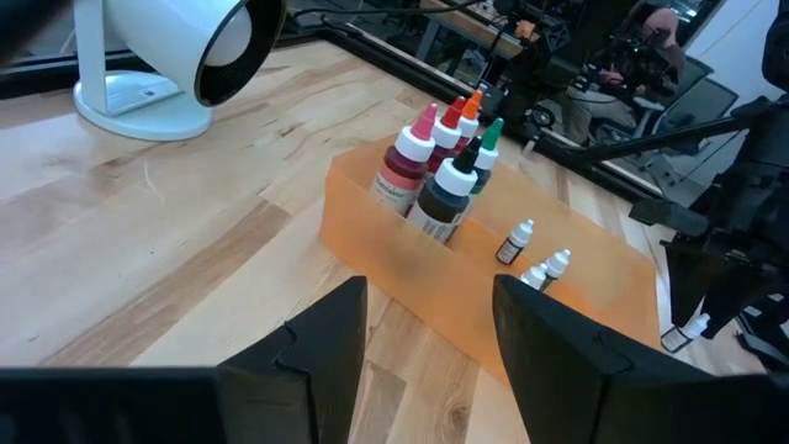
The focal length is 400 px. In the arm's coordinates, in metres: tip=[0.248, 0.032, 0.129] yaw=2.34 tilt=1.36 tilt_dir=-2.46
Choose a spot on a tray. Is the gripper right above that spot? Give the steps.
Tray: pixel (371, 234)
Going straight down, the gripper lands: below the image
Error right in the image ≈ 0.008 m
Error up in the image ≈ 0.163 m
Image right, in the arm's axes = (cos(yaw), sin(yaw)) = (cos(2.34), sin(2.34)) = (-0.696, 0.718)
Image up, in the arm's axes = (-sin(yaw), cos(yaw)) = (-0.718, -0.696)
Move = error right · image right + error up · image up = 0.008 · (-0.696, 0.718) + 0.163 · (-0.718, -0.696) = (-0.123, -0.108) m
Target = tip + move = (0.248, 0.032) + (-0.123, -0.108) = (0.125, -0.076) m
Distance to move = √((-0.123)² + (-0.108)²) = 0.164 m
Lined up (within 0.02 m)? 0.164 ≥ 0.02, so no
